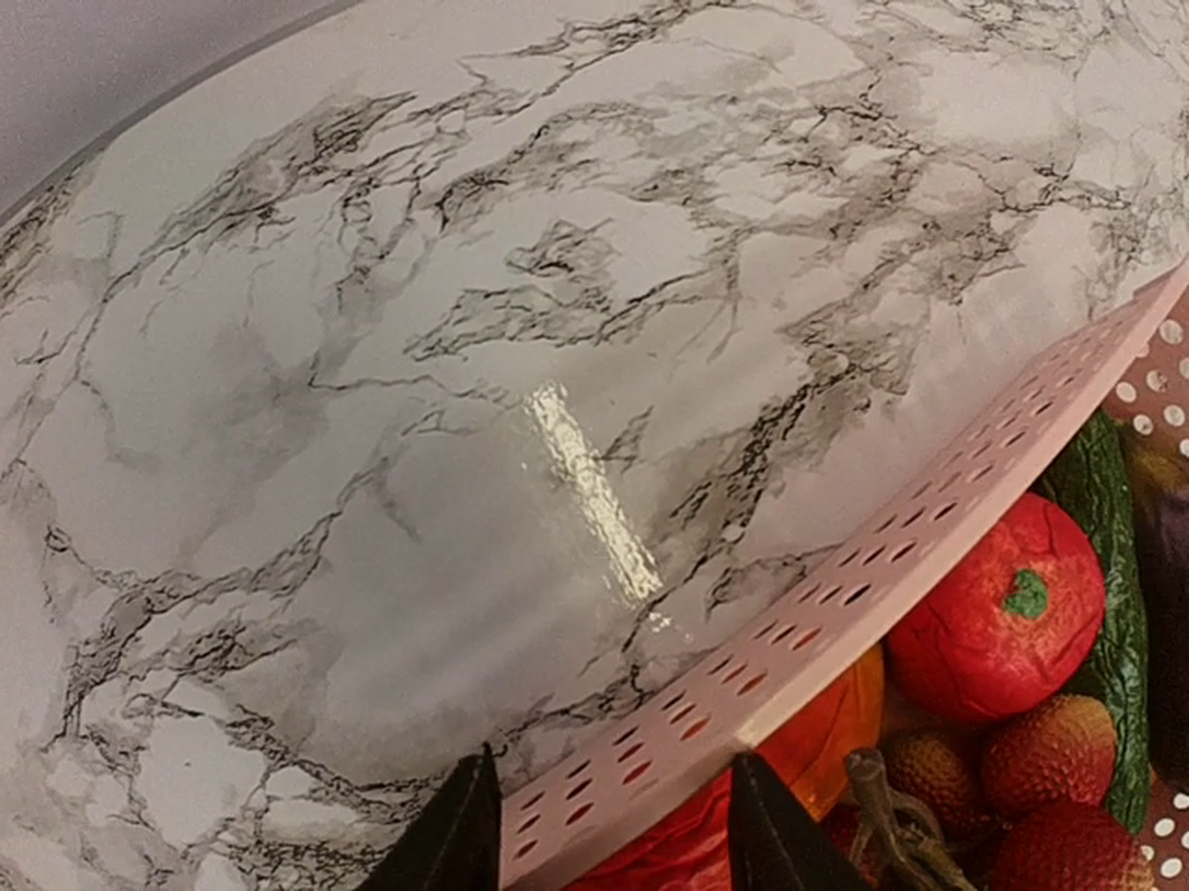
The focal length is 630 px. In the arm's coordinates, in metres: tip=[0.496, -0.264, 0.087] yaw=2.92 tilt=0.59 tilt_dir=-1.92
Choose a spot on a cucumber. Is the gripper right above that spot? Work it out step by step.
Cucumber: at (1084, 481)
Where the gripper would land: (589, 688)
Offset right in the image ≈ 0.145 m
Offset up in the image ≈ 0.052 m
Image right, in the arm's axes = (cos(yaw), sin(yaw)) = (cos(2.92), sin(2.92)) = (-0.976, 0.220)
Image up, in the arm's axes = (-sin(yaw), cos(yaw)) = (-0.220, -0.976)
Move = offset right · image right + offset up · image up = 0.145 · (-0.976, 0.220) + 0.052 · (-0.220, -0.976) = (-0.153, -0.019) m
Target = tip + move = (0.496, -0.264) + (-0.153, -0.019) = (0.343, -0.283) m
Length of the move = √((-0.153)² + (-0.019)²) = 0.154 m
Lined up (within 0.02 m)? 0.154 ≥ 0.02, so no
